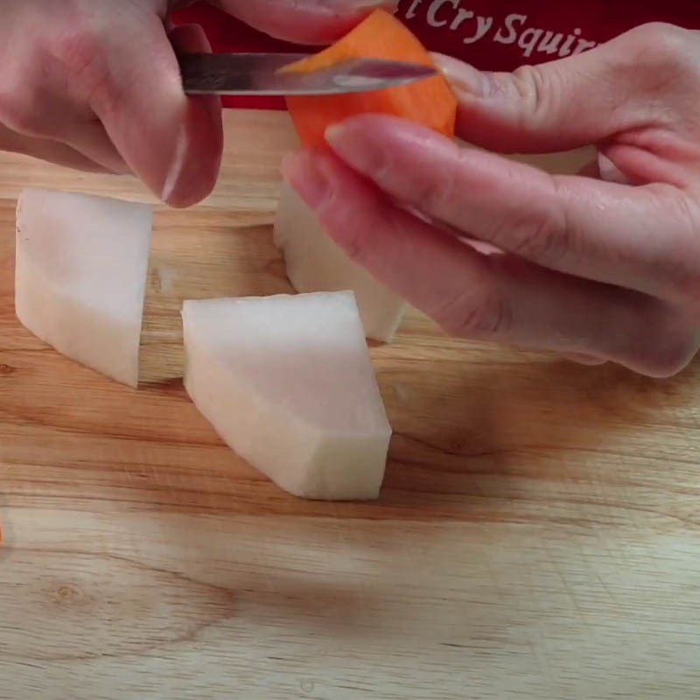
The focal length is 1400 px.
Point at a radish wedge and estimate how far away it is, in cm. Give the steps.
Pixel: (291, 390)
Edge pixels: (211, 299), (379, 490)
Size in pixels = √((379 - 211)² + (490 - 299)²) = 254 px
Actual size ≈ 6.9 cm
Distance = focal length · actual size / size in pixels = 1400 · 6.9 / 254 = 38.0 cm
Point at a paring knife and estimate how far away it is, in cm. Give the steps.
Pixel: (290, 83)
Edge pixels: (181, 73), (435, 74)
Size in pixels = √((435 - 181)² + (74 - 73)²) = 254 px
Actual size ≈ 5.6 cm
Distance = focal length · actual size / size in pixels = 1400 · 5.6 / 254 = 30.9 cm
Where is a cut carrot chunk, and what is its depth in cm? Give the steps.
Pixel: (390, 101)
Edge pixels: (287, 99), (441, 76)
Size in pixels = √((441 - 287)² + (99 - 76)²) = 156 px
Actual size ≈ 3.5 cm
Distance = focal length · actual size / size in pixels = 1400 · 3.5 / 156 = 31.4 cm
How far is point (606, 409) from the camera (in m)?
0.41
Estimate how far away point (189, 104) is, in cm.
32.2
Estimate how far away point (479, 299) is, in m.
0.33
